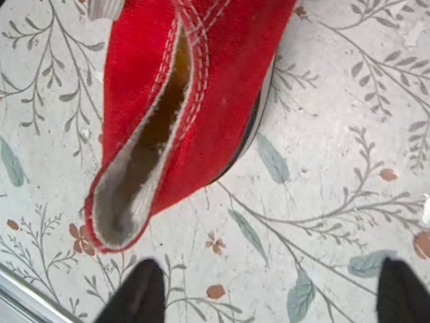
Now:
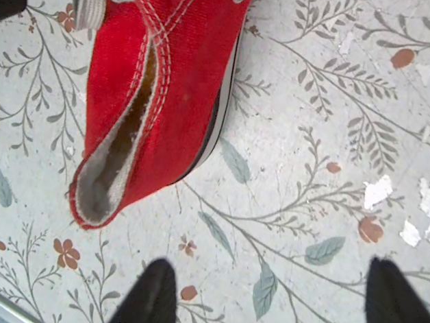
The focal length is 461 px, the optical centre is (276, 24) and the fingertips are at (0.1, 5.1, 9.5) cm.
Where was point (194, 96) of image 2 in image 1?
[233, 99]
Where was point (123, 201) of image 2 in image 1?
[148, 219]
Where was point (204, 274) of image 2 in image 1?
[233, 274]
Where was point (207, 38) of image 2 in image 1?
[253, 32]
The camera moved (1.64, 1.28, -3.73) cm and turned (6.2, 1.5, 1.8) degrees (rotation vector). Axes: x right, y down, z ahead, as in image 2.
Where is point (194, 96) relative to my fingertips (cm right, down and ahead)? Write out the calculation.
In image 1: (233, 99)
Lens distortion: small
Corrected for the turn = (233, 99) rotated by (-6.2, -1.5, -1.8) degrees = (223, 153)
Shift in y = 153 - 96 = 57 px
Pixels from centre = 153 - 24 = 129 px
Depth = (focal length × move down - pixels from centre × move ahead) / shift = (461 × 1.28 - 129 × (-3.73)) / 57 = (590.08 - (-481.17)) / 57 = 1071.25 / 57 = 18.8 cm
Right of the camera ≈ -3.3 cm
Down from the camera ≈ 2.7 cm
From the fingertips = (right, down, depth) - fingertips = (-3.3, 2.7, 18.8) - (0.1, 5.1, 9.5) = (-3.4, -2.4, 9.3) cm
Would closing now pinch that exact spot? no
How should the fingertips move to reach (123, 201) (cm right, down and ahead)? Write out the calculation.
In image 1: (148, 219)
Lens distortion: small
Corrected for the turn = (148, 219) rotated by (-6.2, -1.5, -1.8) degrees = (135, 287)
Shift in y = 287 - 201 = 86 px
Pixels from centre = 287 - 24 = 263 px
Depth = (focal length × move down - pixels from centre × move ahead) / shift = (461 × 1.28 - 263 × (-3.73)) / 86 = (590.08 - (-980.99)) / 86 = 1571.07 / 86 = 18.3 cm
Right of the camera ≈ -6.1 cm
Down from the camera ≈ 6.5 cm
From the fingertips = (right, down, depth) - fingertips = (-6.1, 6.5, 18.3) - (0.1, 5.1, 9.5) = (-6.2, 1.4, 8.8) cm
Would closing now pinch that exact spot? no
